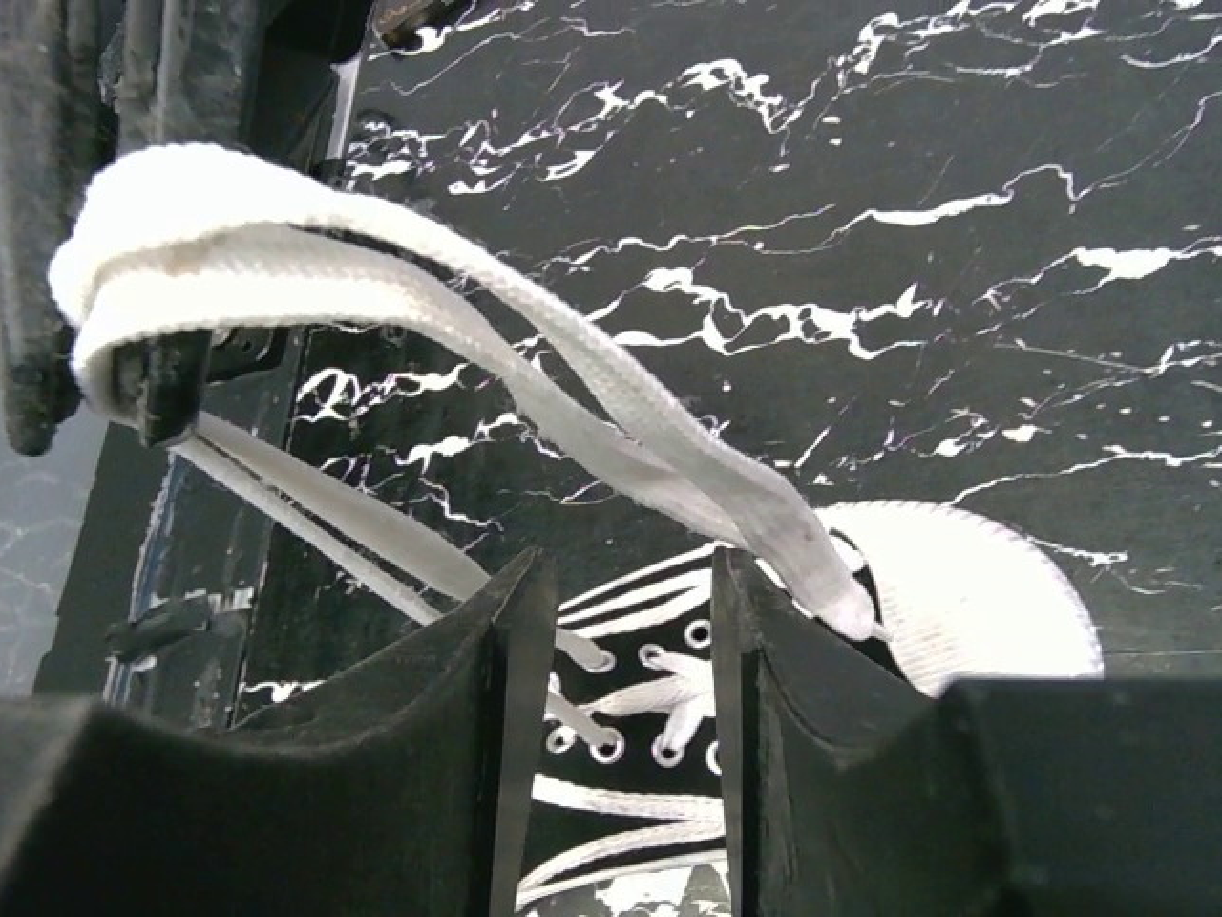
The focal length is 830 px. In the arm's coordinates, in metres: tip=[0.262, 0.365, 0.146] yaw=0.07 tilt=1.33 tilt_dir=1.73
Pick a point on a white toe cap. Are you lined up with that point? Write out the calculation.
White toe cap: at (986, 593)
Spot straight below the gripper: (628, 565)
Error right in the image ≈ 0.062 m
Error up in the image ≈ 0.013 m, ignoring height (the point only appears below the landing spot because of the viewpoint)
Image right, in the arm's axes = (cos(yaw), sin(yaw)) = (cos(0.07), sin(0.07)) = (0.998, 0.070)
Image up, in the arm's axes = (-sin(yaw), cos(yaw)) = (-0.070, 0.998)
Move = error right × image right + error up × image up = 0.062 × (0.998, 0.070) + 0.013 × (-0.070, 0.998) = (0.061, 0.017) m
New position = tip + move = (0.262, 0.365) + (0.061, 0.017) = (0.323, 0.382) m
Distance to move = √(0.061² + 0.017²) = 0.063 m
Lined up (within 0.02 m)? 0.063 ≥ 0.02, so no
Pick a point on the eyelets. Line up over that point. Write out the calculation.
Eyelets: at (652, 656)
Spot straight below the gripper: (628, 565)
Error right in the image ≈ -0.023 m, ignoring height (the point only appears right of the landing spot because of the viewpoint)
Error up in the image ≈ 0.001 m
Image right, in the arm's axes = (cos(yaw), sin(yaw)) = (cos(0.07), sin(0.07)) = (0.998, 0.070)
Image up, in the arm's axes = (-sin(yaw), cos(yaw)) = (-0.070, 0.998)
Move = error right × image right + error up × image up = -0.023 × (0.998, 0.070) + 0.001 × (-0.070, 0.998) = (-0.023, -0.001) m
New position = tip + move = (0.262, 0.365) + (-0.023, -0.001) = (0.239, 0.364) m
Distance to move = √((-0.023)² + (-0.001)²) = 0.023 m
Lined up before moving (within 0.02 m)? 0.023 ≥ 0.02, so no
